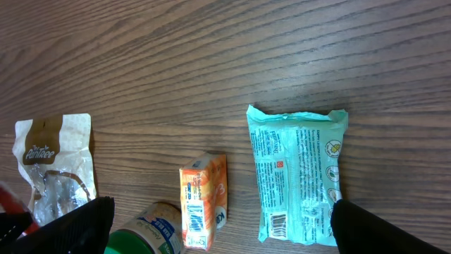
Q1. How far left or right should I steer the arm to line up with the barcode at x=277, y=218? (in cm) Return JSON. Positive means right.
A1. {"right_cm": 4.7}

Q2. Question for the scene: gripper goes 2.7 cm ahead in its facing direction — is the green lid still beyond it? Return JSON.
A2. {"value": true}

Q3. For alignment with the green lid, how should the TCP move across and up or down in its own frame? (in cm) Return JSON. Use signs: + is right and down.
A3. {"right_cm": -8.6, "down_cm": 10.4}

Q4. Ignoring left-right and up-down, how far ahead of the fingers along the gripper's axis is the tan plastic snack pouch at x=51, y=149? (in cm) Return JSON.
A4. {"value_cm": 18.4}

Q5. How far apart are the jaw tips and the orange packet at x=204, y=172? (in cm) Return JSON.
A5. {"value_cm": 9.3}

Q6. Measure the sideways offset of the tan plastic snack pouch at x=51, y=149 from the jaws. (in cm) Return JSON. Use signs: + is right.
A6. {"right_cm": -22.8}

